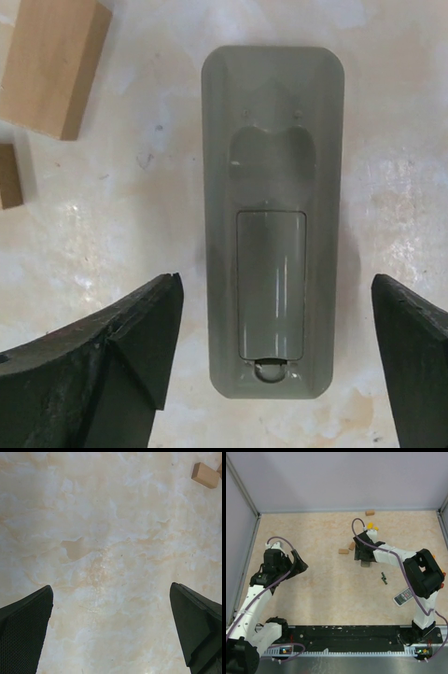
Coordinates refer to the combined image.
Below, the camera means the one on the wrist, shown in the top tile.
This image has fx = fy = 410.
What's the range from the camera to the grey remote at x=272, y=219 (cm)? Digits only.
14.3
